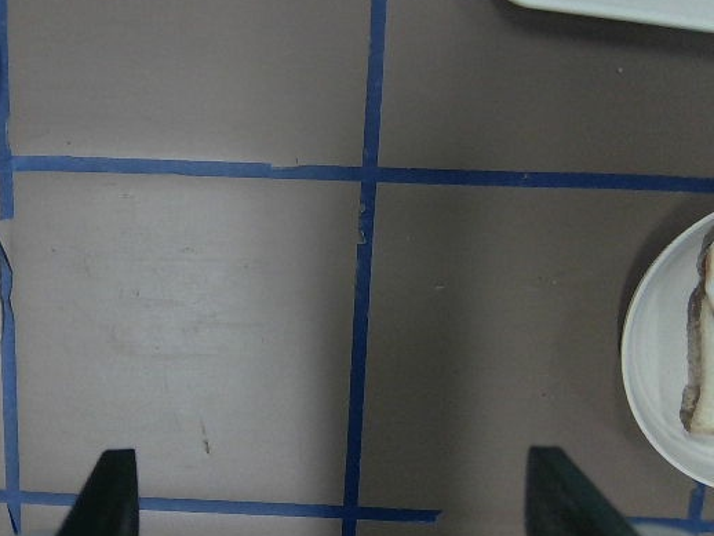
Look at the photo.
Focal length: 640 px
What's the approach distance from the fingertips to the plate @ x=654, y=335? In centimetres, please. 25.9
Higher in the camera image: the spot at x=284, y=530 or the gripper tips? the gripper tips
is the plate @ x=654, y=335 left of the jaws no
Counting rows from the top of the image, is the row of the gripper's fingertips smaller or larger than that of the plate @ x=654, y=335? larger
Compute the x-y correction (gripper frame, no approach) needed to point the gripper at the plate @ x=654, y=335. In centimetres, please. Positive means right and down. (23.8, 3.7)
